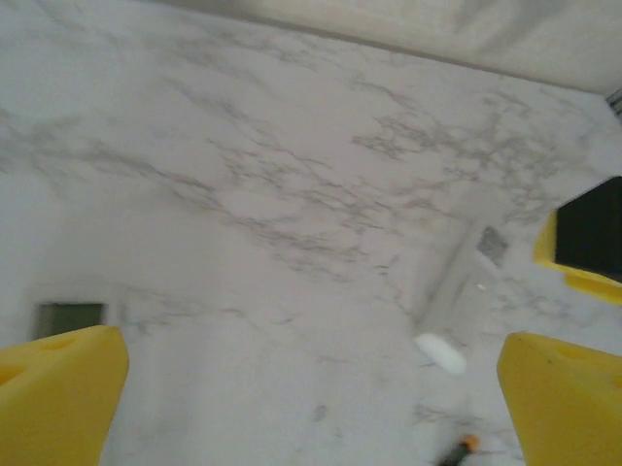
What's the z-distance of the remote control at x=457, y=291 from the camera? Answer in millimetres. Close to 346 mm.
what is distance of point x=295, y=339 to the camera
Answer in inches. About 11.7 in from the camera.
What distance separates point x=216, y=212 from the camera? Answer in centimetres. It's roughly 32.3 cm from the lens.
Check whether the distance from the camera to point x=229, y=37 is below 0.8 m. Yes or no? Yes
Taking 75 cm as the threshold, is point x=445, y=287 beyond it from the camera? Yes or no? No
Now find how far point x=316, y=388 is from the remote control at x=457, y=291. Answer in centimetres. Straight line: 15.7 cm.
